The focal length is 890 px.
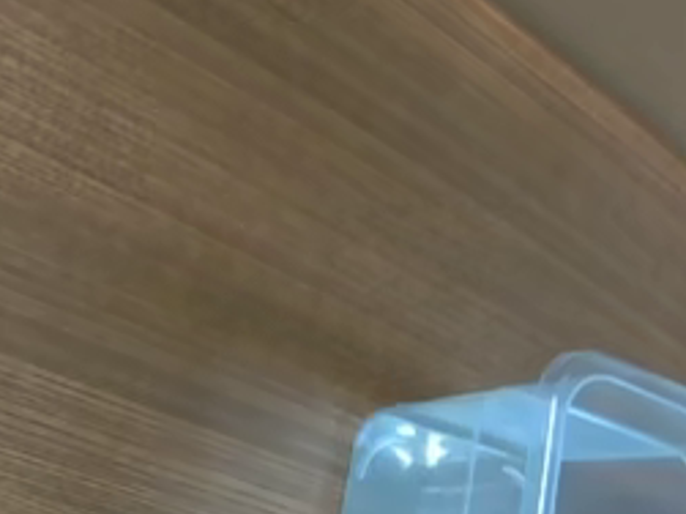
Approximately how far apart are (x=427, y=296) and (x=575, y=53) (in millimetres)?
160

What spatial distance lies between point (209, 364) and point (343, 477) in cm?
7.1

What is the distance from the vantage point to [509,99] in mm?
438

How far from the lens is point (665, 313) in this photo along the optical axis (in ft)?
1.58

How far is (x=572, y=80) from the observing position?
1.539ft

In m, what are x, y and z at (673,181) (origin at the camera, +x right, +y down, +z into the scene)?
(0.165, -0.036, 0.505)

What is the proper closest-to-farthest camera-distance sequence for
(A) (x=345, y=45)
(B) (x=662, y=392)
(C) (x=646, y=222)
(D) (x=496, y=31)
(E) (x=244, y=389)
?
(B) (x=662, y=392) < (E) (x=244, y=389) < (A) (x=345, y=45) < (D) (x=496, y=31) < (C) (x=646, y=222)

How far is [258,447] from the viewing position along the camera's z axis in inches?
12.51

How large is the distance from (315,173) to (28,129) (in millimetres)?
118

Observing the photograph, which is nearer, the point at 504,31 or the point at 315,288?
the point at 315,288

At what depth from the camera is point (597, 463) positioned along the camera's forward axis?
1.395 ft

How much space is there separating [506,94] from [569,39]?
48 mm

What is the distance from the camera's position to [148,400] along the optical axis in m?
0.29

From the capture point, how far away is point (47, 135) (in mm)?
289

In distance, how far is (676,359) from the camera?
48.0 cm

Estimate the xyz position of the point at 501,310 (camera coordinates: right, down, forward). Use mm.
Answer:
(66, 24, 409)

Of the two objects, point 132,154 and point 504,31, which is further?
point 504,31

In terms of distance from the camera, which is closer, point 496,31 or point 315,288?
point 315,288

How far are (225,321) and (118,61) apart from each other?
0.10m

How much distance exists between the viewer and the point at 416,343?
0.38 meters

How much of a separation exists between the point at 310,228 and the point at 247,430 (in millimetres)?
84

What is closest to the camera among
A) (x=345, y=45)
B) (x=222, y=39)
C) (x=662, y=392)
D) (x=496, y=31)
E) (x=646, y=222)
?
(x=662, y=392)

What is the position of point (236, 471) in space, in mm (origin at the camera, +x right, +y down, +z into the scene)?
(-38, 76, 310)
